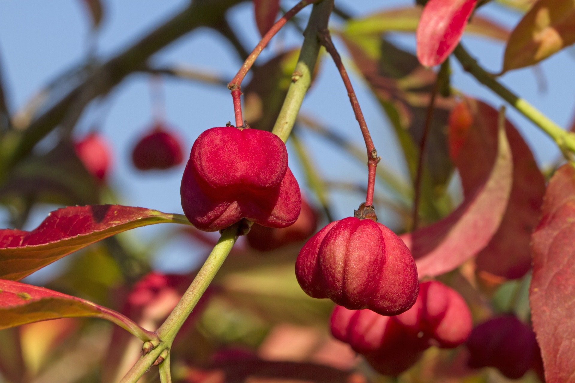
Guess how far the thin twig at (357, 112) is from the lens.
That's 8.2 cm.
Relative to the camera, is the spot at pixel (122, 61) nearer than the red leaf at (523, 188)? Answer yes or no.
no
Roughly how far is the red leaf at (523, 188) from the thin twig at (357, 112) in the actual scene?
They're about 4.0 cm apart.
What is the distance between the camera and the spot at pixel (468, 235)?
10.2 cm or so.
Is the spot at pixel (271, 100) further away from the camera than the spot at pixel (15, 270)? Answer yes or no.
yes
Give me the depth of the blurred red fruit at (405, 329).
It's 10.1 cm away.
